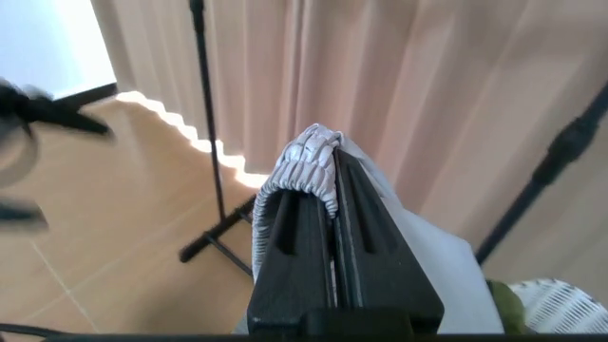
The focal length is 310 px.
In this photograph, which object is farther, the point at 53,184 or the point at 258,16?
the point at 53,184

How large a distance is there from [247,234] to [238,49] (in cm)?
62.4

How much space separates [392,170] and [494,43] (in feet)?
1.355

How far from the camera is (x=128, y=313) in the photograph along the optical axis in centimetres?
88.4

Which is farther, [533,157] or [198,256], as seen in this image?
[198,256]

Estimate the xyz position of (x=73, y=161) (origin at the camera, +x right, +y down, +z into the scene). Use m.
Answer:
(-1.000, -0.053, 1.315)

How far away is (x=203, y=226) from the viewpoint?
3.635 feet

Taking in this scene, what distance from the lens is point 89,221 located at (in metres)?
1.098

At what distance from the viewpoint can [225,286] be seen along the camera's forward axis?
37.74 inches

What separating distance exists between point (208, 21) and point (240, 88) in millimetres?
229

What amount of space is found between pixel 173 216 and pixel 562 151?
1.116m

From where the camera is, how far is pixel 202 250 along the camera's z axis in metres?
1.045

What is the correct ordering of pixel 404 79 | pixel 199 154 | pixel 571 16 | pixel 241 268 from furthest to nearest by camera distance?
pixel 199 154 → pixel 241 268 → pixel 404 79 → pixel 571 16

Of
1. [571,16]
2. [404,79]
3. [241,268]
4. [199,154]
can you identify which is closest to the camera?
[571,16]

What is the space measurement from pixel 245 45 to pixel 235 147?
0.479 metres

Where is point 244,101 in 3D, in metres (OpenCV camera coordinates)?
(-0.199, -0.242, 1.033)

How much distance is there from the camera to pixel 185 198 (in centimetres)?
119.1

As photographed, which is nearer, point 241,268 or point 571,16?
point 571,16

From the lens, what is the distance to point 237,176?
1290mm

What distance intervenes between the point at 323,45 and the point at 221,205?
670 mm

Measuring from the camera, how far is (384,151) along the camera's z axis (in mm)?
899

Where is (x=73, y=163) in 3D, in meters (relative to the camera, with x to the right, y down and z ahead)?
(-0.990, -0.041, 1.302)

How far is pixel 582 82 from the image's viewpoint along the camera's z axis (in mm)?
568
